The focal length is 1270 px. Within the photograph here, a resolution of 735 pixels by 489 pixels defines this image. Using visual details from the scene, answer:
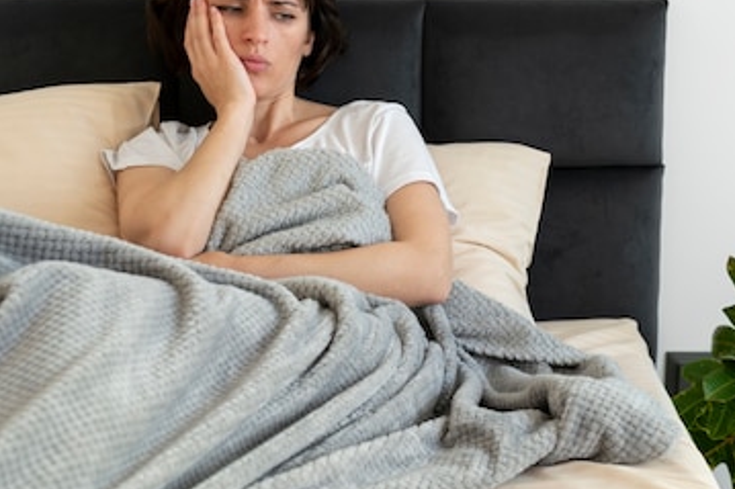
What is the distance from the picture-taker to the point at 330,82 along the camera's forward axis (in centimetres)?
209

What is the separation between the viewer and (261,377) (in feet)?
4.31

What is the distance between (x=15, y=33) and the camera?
2059mm

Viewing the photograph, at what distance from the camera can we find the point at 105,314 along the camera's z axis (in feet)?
4.26

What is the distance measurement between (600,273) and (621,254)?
0.15 ft

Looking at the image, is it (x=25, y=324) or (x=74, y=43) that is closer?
(x=25, y=324)

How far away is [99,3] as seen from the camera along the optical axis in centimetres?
208

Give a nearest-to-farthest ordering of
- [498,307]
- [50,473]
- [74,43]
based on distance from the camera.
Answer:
[50,473] < [498,307] < [74,43]

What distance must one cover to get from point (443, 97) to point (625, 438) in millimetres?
812

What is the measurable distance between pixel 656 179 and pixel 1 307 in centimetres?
120

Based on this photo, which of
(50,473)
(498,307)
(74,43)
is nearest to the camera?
(50,473)

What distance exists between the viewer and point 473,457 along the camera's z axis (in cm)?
139

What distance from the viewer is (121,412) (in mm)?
1200

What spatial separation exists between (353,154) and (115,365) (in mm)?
712

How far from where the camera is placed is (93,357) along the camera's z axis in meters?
1.23

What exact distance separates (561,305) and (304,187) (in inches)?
23.2

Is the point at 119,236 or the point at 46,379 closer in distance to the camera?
the point at 46,379

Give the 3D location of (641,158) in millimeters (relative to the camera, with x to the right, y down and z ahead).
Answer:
(452, -142, 2080)

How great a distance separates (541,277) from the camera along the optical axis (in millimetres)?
2113

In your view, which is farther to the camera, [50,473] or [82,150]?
[82,150]

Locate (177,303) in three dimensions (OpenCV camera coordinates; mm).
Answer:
(-206, 64, 1384)

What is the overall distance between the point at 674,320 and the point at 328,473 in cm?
115

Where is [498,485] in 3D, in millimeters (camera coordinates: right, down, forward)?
(143, 264, 1386)
